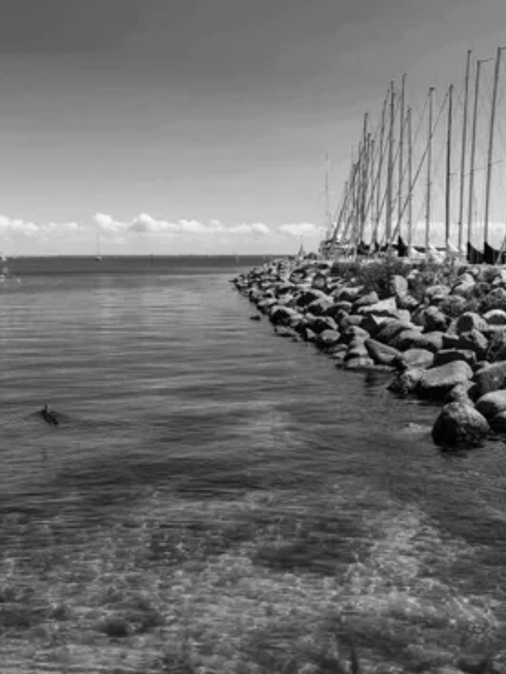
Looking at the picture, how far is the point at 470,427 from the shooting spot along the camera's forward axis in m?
16.1

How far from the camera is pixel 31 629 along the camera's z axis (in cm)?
833

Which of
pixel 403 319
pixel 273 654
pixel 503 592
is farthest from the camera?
pixel 403 319

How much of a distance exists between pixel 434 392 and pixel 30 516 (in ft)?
43.0

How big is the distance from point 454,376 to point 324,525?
10.9m

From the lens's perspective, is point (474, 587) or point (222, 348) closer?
point (474, 587)

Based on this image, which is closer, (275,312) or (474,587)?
(474,587)

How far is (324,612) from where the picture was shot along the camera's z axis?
8.65 m

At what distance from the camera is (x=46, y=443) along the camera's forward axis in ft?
54.7

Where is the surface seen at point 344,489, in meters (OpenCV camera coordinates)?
(1.73, 2.84, 13.29)

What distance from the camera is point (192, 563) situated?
32.9 ft

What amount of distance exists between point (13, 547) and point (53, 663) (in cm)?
335

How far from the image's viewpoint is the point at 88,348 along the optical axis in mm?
34037

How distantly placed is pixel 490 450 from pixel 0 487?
10212mm

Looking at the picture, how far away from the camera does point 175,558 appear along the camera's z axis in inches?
402

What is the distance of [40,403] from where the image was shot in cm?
2148

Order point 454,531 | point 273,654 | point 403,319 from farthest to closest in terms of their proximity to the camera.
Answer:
1. point 403,319
2. point 454,531
3. point 273,654

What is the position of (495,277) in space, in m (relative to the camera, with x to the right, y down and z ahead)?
(12.49, -3.04, 35.69)

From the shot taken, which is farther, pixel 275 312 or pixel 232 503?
pixel 275 312

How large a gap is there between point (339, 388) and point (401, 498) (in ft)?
34.8

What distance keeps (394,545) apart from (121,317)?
4355 cm

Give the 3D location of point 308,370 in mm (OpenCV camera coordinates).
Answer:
(2154, 1293, 27189)

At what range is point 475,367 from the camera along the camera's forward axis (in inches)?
860
